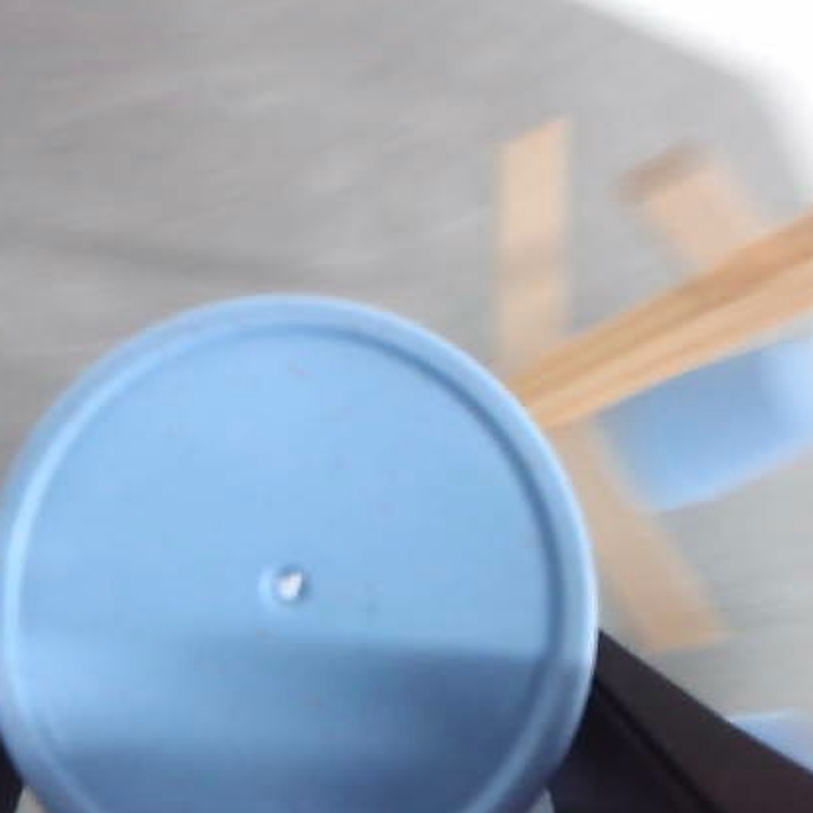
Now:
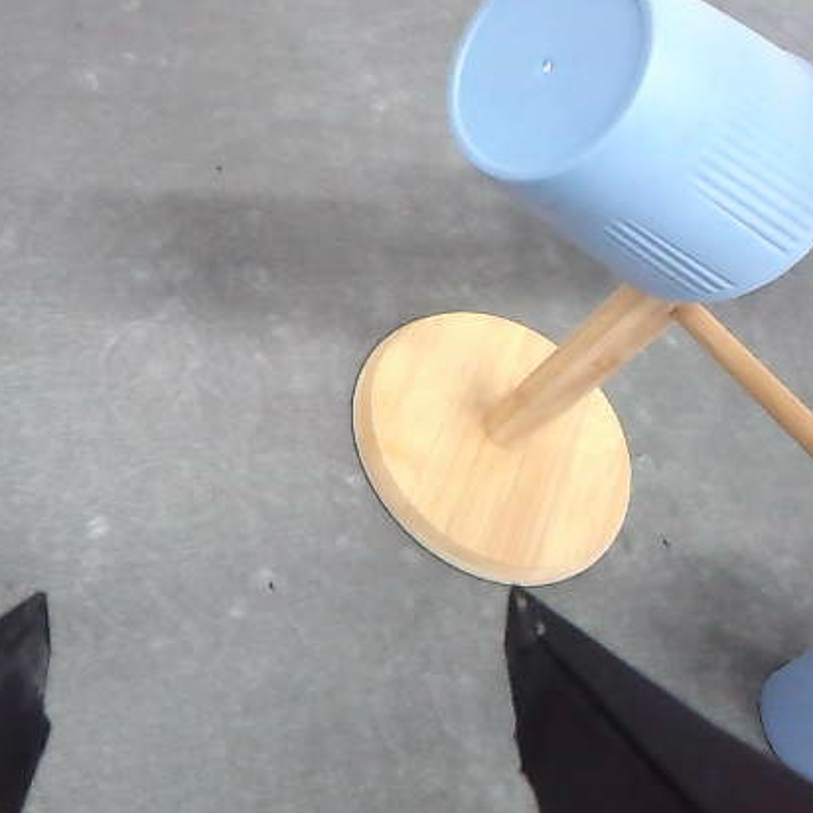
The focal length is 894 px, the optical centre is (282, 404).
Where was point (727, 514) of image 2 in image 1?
hidden
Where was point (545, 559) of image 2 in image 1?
hidden
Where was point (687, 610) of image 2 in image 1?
hidden
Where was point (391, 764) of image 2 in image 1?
out of view
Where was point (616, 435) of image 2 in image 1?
hidden
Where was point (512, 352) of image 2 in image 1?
hidden
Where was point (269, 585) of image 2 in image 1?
hidden
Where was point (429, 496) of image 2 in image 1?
hidden
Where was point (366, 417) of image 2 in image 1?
hidden
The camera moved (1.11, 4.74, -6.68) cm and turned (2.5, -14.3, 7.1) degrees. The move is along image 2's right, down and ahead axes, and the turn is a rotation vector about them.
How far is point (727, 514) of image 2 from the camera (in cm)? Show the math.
Same point in image 1: hidden, so can't triangulate
Estimated depth ≈ 49.8 cm
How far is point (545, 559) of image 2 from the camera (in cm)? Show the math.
Same point in image 1: hidden, so can't triangulate
Estimated depth ≈ 43.3 cm
